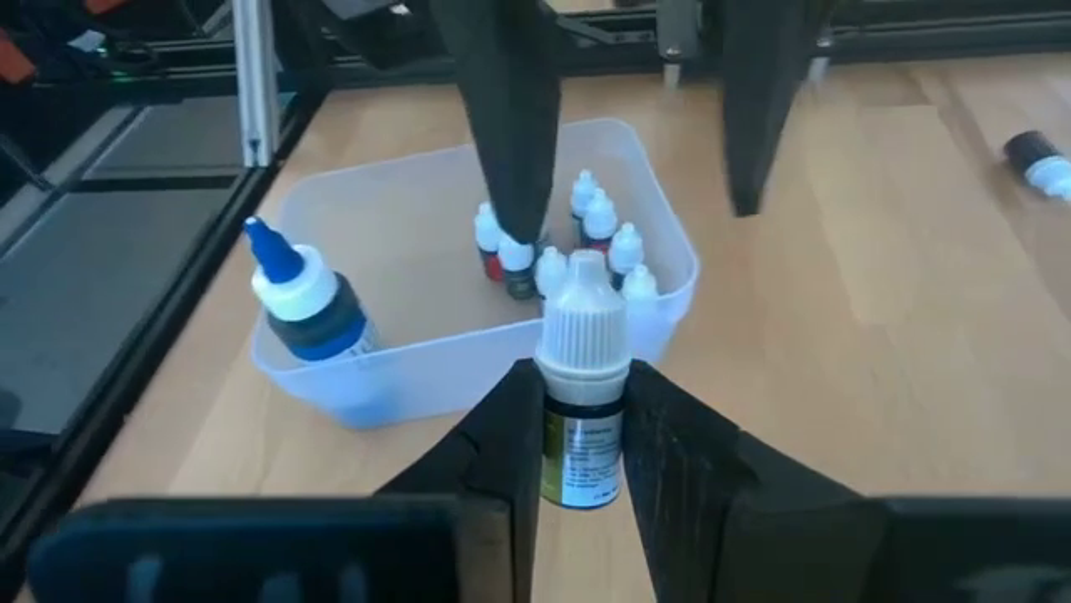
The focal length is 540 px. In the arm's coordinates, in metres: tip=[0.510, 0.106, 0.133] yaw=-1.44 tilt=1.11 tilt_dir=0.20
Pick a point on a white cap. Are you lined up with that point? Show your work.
White cap: at (583, 319)
Going straight down, the gripper lands at: (585, 391)
Error right in the picture ≈ 0.001 m
Error up in the picture ≈ -0.001 m
Picture right, in the arm's axes = (cos(yaw), sin(yaw)) = (cos(-1.44), sin(-1.44)) = (0.130, -0.991)
Picture up, in the arm's axes = (-sin(yaw), cos(yaw)) = (0.991, 0.130)
Move = error right × picture right + error up × picture up = 0.001 × (0.130, -0.991) + (-0.001) × (0.991, 0.130) = (-0.001, -0.001) m
Target = tip + move = (0.510, 0.106) + (-0.001, -0.001) = (0.509, 0.105) m
Distance to move = √((-0.001)² + (-0.001)²) = 0.001 m
Lined up (within 0.02 m)? 0.001 < 0.02, so yes
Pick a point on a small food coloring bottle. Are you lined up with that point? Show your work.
Small food coloring bottle: at (583, 439)
Going straight down, the gripper lands at: (585, 391)
Error right in the picture ≈ -0.001 m
Error up in the picture ≈ -0.014 m
Picture right, in the arm's axes = (cos(yaw), sin(yaw)) = (cos(-1.44), sin(-1.44)) = (0.130, -0.991)
Picture up, in the arm's axes = (-sin(yaw), cos(yaw)) = (0.991, 0.130)
Move = error right × picture right + error up × picture up = -0.001 × (0.130, -0.991) + (-0.014) × (0.991, 0.130) = (-0.014, -0.001) m
Target = tip + move = (0.510, 0.106) + (-0.014, -0.001) = (0.496, 0.105) m
Distance to move = √((-0.014)² + (-0.001)²) = 0.014 m
Lined up (within 0.02 m)? 0.014 < 0.02, so yes
